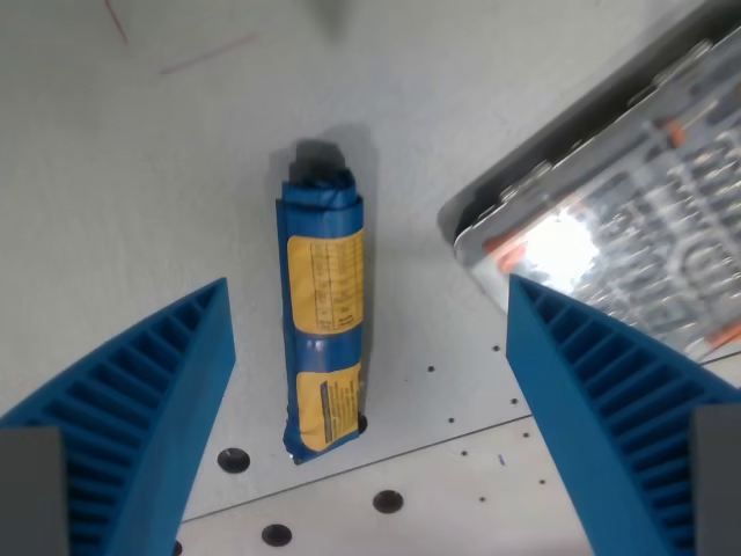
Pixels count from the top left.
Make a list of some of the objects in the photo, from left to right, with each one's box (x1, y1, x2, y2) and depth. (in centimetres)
1. blue rolled package: [277, 169, 364, 463]; 30.0 cm
2. clear plastic organizer case: [455, 31, 741, 360]; 31.7 cm

